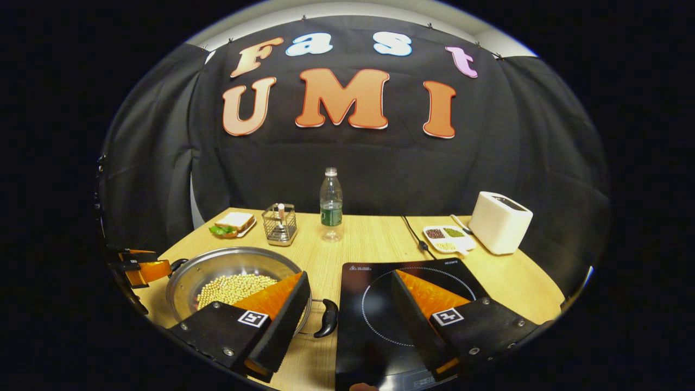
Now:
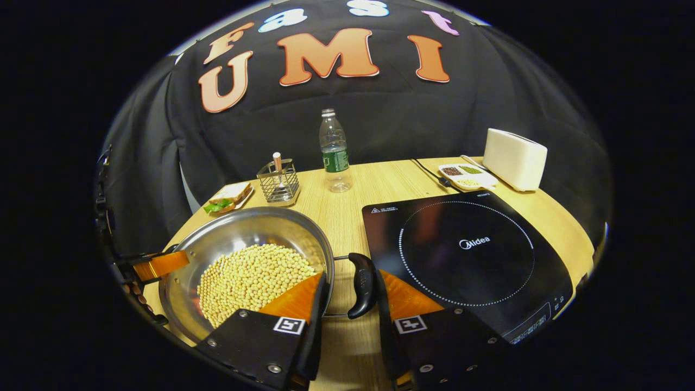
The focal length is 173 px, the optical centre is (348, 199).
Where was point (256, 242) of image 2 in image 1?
[255, 273]
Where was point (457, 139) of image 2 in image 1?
[451, 197]
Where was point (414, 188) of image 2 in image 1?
[395, 247]
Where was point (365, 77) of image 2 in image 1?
[373, 129]
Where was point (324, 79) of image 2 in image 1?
[336, 125]
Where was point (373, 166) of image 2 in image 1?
[366, 218]
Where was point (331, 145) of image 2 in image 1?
[329, 202]
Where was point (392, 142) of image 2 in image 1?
[387, 196]
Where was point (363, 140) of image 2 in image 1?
[361, 192]
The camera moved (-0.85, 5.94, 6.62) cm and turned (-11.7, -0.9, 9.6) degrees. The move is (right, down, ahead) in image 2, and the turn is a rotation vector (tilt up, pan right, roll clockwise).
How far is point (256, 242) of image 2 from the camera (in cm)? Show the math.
Match in image 1: (255, 273)
Lens distortion: too large to triangulate
Depth by eye ≈ 24.9 cm
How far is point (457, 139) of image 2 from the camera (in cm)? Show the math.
Match in image 1: (451, 197)
Lens distortion: too large to triangulate
Depth by eye ≈ 57.8 cm
